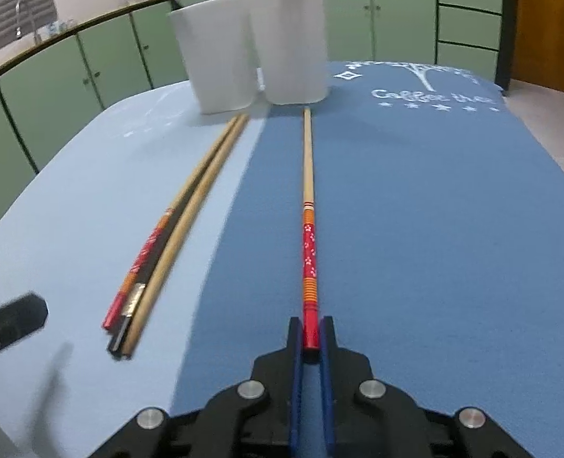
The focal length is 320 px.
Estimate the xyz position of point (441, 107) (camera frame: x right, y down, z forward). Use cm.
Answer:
(14.9, -11.8, 26.5)

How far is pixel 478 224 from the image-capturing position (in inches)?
6.12

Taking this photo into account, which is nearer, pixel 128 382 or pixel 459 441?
pixel 459 441

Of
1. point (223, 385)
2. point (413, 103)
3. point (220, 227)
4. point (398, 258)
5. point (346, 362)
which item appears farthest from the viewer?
point (413, 103)

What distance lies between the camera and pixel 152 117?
1.192ft

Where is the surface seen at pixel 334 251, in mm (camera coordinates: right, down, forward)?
(26, 11, 158)

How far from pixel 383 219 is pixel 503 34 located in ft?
6.309

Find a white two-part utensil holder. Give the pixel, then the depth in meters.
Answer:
(244,49), 0.279 meters

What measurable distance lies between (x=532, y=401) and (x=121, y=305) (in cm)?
19.6

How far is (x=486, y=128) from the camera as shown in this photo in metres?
0.230

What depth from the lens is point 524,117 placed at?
1287 mm

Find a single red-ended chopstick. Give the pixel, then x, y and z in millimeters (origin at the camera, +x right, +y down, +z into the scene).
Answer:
(309, 221), at (14, -4, 171)

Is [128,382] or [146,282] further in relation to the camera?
[146,282]

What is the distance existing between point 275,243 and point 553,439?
16.3 centimetres

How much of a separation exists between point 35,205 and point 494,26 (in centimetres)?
204.5

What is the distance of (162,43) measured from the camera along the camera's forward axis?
5.823 feet

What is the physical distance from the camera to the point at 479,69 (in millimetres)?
1453

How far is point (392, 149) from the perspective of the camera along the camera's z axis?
0.720ft

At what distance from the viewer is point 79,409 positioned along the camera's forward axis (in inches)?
4.43
